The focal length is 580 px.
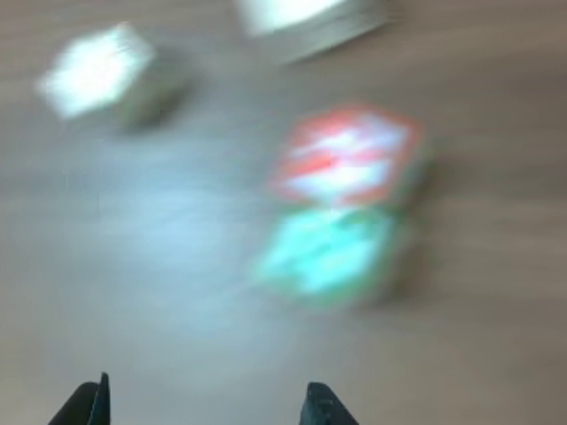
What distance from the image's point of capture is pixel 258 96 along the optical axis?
9.85 inches

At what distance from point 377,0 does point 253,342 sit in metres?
0.147

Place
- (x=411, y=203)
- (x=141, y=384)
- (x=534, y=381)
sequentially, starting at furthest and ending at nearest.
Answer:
(x=141, y=384)
(x=411, y=203)
(x=534, y=381)

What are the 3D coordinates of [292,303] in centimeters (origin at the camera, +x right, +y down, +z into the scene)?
(0.3, 3.6, 23.0)

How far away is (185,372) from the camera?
0.789 ft

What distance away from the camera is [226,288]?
0.789 ft

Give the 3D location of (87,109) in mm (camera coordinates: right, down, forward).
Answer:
(-87, -46, 247)

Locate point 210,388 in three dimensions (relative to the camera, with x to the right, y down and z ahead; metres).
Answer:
(-0.030, 0.072, 0.236)

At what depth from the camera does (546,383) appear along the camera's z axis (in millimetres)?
198

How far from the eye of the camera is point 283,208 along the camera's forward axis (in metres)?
0.238

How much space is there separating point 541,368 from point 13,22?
0.309m

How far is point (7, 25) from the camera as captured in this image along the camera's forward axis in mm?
313

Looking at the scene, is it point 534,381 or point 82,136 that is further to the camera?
point 82,136

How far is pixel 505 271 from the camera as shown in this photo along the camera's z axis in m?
0.207

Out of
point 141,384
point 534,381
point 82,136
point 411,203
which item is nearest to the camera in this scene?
point 534,381

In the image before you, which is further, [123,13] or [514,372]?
[123,13]

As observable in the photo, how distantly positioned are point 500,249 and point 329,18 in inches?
4.11

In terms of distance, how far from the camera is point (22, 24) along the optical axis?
309 mm

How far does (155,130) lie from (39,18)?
0.110 m

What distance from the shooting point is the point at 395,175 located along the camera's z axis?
20.0 cm

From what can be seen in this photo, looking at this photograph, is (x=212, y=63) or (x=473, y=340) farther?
(x=212, y=63)

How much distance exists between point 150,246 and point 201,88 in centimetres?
7.6

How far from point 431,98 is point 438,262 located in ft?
0.203
